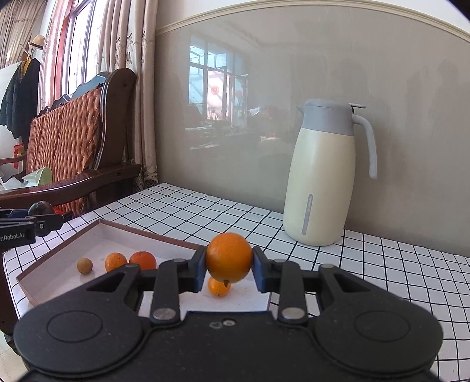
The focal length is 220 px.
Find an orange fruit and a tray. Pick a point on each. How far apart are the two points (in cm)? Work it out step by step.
Orange fruit: at (229, 257), depth: about 11.2 cm
Tray: at (53, 275), depth: about 24.6 cm
Difference across the image: about 29.2 cm
Depth difference = 24.6 - 11.2 = 13.4 cm
Total distance = sqrt(difference across the image^2 + depth difference^2) = sqrt(29.2^2 + 13.4^2) = 32.1 cm
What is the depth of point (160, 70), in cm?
63.3
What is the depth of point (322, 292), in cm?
7.5
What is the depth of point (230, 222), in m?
0.482
